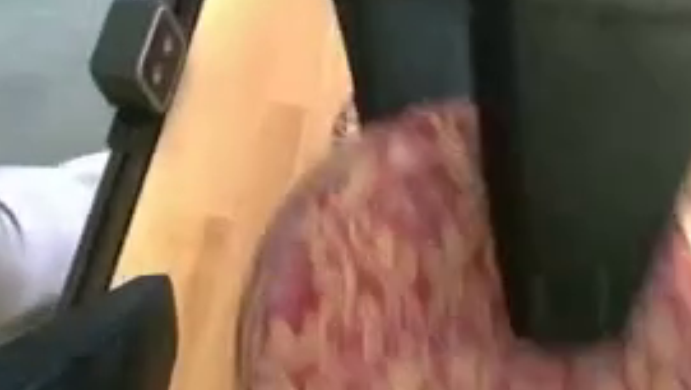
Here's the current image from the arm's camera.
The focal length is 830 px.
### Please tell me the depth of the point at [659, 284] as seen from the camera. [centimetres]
9.6 centimetres

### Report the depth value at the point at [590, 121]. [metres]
0.083 metres

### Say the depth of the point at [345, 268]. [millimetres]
101 millimetres

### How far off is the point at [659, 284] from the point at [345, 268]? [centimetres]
3.7 centimetres

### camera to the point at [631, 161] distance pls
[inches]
3.3 inches

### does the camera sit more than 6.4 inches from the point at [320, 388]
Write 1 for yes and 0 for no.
0

